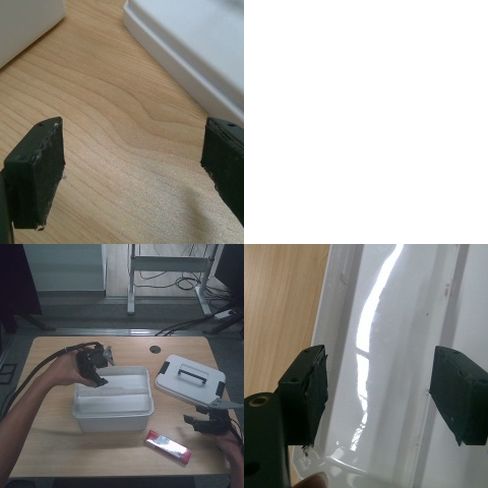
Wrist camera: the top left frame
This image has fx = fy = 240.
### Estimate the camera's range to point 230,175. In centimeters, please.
8.2 centimeters.

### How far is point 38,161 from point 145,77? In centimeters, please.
12.7 centimeters.

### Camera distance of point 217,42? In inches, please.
6.1 inches.

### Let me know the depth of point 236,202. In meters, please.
0.079 meters.

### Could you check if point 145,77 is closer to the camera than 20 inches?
Yes.

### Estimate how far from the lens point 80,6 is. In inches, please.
10.1 inches.

